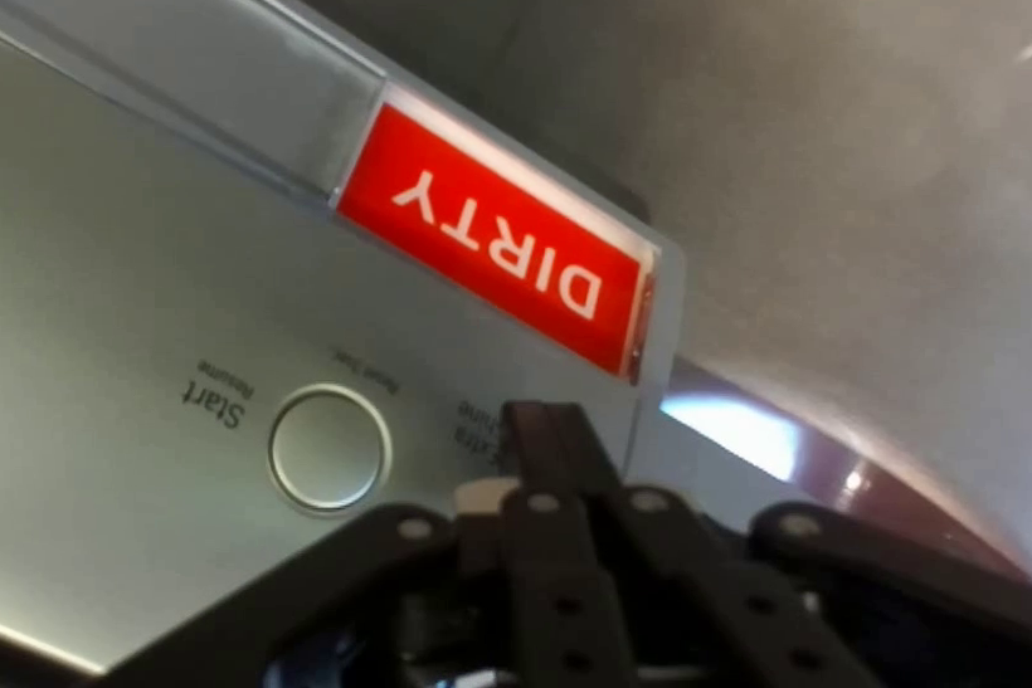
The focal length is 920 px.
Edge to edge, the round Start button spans 2.3 cm.
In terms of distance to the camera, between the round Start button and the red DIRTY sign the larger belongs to the red DIRTY sign.
